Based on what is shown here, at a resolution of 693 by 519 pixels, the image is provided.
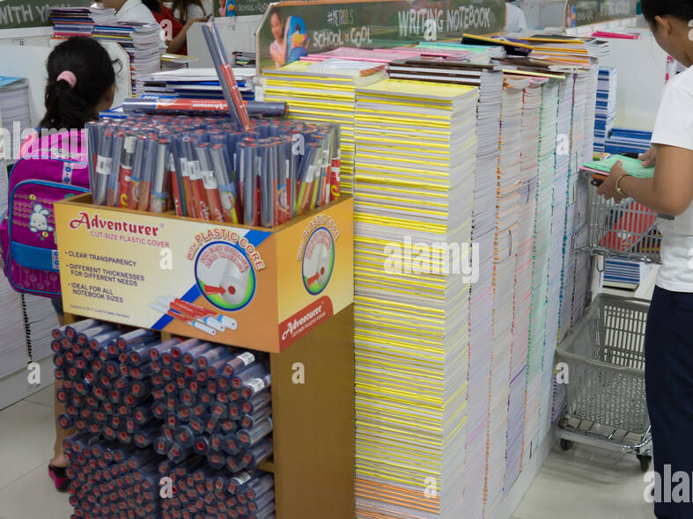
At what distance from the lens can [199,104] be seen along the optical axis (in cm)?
239

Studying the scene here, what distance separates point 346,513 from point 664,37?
157 centimetres

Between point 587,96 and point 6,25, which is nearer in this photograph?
point 587,96

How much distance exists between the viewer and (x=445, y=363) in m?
2.28

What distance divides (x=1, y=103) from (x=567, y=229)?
2.49 metres

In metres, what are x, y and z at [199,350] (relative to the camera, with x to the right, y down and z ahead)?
(-0.33, 0.20, 1.99)

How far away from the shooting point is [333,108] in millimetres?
2295

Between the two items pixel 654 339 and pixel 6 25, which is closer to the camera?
pixel 654 339

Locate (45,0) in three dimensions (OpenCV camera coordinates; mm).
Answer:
(-1517, -1311, 4690)

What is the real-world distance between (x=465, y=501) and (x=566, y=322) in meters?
1.19

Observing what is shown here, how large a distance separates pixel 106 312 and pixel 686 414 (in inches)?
66.8

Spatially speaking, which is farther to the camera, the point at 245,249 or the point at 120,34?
the point at 120,34

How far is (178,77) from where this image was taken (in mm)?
2660

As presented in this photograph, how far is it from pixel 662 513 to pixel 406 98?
158 cm

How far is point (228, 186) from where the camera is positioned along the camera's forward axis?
6.49ft

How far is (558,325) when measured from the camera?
341 centimetres

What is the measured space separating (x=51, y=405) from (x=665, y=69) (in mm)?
3691

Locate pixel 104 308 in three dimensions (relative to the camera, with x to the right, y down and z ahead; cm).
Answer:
(-57, 12, 213)

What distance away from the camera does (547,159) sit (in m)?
2.99

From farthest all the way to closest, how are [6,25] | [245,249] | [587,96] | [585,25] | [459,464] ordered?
[585,25]
[6,25]
[587,96]
[459,464]
[245,249]

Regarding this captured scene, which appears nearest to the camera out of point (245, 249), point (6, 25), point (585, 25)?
point (245, 249)

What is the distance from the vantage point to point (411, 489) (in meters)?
2.41

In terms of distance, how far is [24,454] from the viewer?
3.59 m
